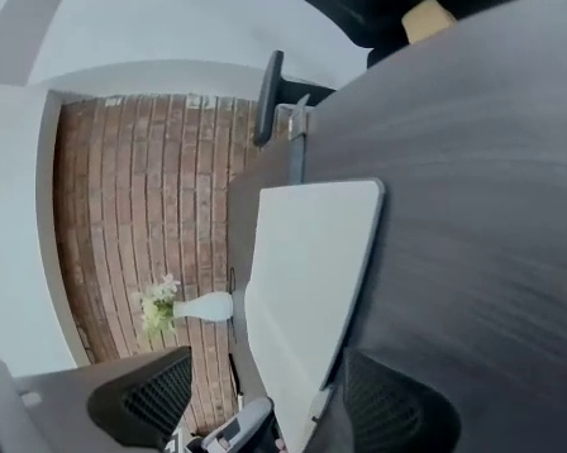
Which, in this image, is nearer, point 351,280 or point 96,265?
point 351,280

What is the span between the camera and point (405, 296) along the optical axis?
0.08 m

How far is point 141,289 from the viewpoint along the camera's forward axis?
59.7 cm

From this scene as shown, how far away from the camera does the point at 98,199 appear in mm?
518

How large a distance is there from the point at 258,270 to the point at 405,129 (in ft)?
0.77

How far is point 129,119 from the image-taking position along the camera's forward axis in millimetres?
538

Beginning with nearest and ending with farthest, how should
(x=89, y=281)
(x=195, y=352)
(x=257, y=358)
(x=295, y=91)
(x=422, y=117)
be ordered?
(x=422, y=117) → (x=257, y=358) → (x=295, y=91) → (x=89, y=281) → (x=195, y=352)

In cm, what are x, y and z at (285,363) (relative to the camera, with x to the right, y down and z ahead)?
(0.4, 14.3, 16.9)

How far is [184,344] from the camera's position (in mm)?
669

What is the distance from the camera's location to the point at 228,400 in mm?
772

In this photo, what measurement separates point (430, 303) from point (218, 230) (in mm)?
704

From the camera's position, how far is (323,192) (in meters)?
0.14

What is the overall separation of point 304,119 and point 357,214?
116 millimetres

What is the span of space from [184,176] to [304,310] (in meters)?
0.66

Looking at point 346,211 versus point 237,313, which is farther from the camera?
point 237,313

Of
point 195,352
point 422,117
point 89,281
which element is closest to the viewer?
point 422,117

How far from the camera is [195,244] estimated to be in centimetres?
67.0

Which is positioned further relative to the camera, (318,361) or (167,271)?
(167,271)

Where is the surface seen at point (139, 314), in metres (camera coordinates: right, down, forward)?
(-0.585, 0.342, 0.596)

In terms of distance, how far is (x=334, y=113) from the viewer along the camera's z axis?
13.4cm

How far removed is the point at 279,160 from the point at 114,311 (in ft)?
2.81

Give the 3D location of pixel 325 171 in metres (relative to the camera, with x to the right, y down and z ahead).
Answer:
(0.032, -0.042, 0.145)

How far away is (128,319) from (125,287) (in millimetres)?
146
